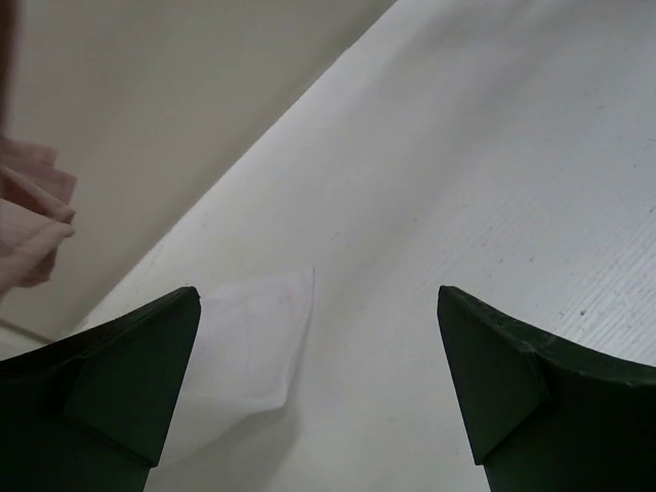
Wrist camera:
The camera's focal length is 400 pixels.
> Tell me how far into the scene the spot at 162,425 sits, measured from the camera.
12.0 cm
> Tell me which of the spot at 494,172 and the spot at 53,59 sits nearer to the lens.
The spot at 494,172
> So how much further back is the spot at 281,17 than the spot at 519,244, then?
29.0 cm
